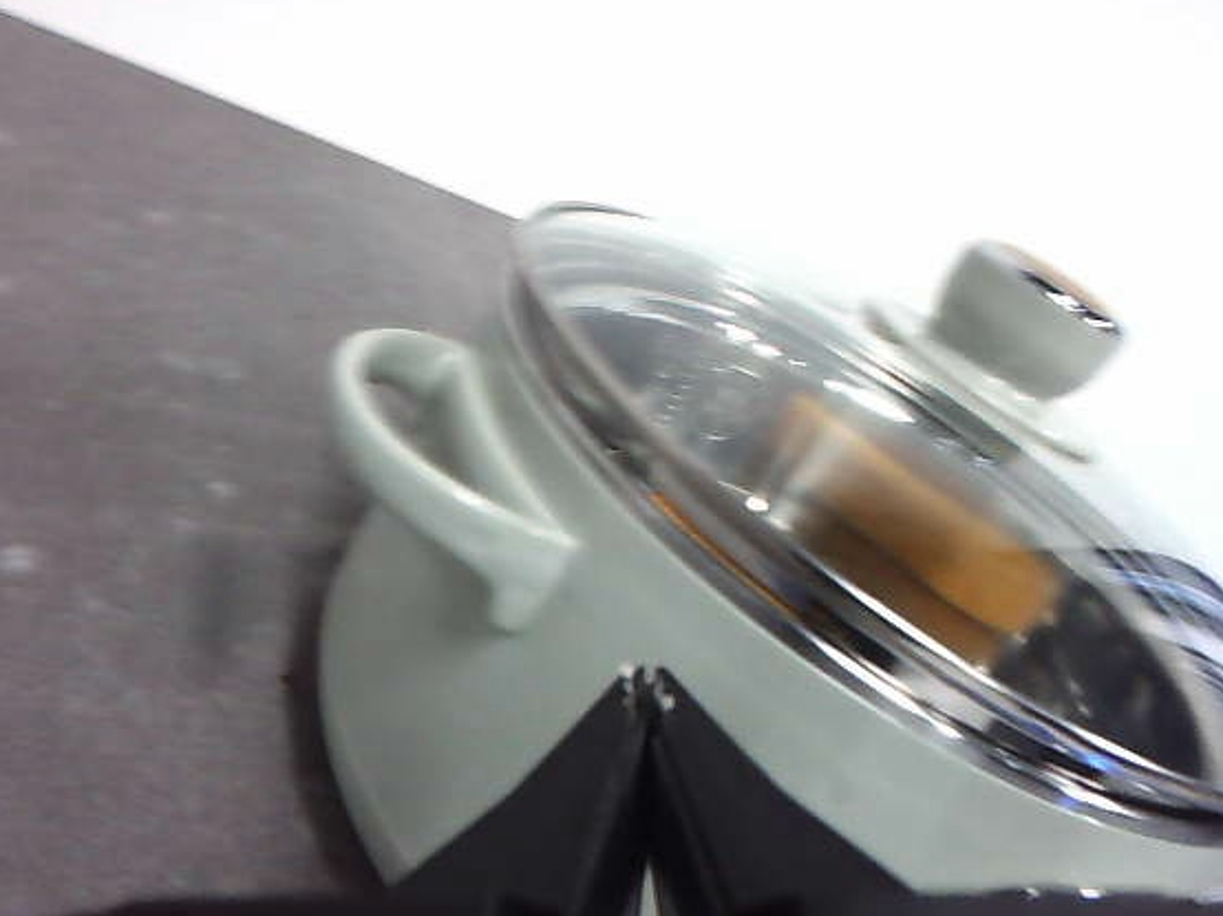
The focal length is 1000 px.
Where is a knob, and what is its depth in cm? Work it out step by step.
Location: (1009, 312)
Edges: (949, 277), (1098, 368)
Size in the image = √((1098 - 949)² + (368 - 277)²) = 175 px
Real size ≈ 4.1 cm
Depth = focal length · real size / size in the image = 1000 · 4.1 / 175 = 23.4 cm
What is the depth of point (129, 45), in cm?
63.0
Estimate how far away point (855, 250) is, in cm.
84.9
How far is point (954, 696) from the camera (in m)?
0.172
